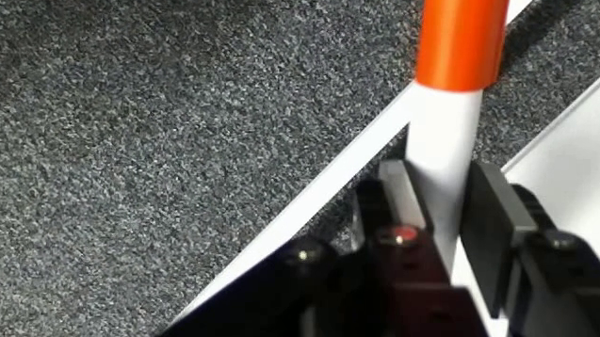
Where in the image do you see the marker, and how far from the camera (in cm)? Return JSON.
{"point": [457, 72], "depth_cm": 15.7}

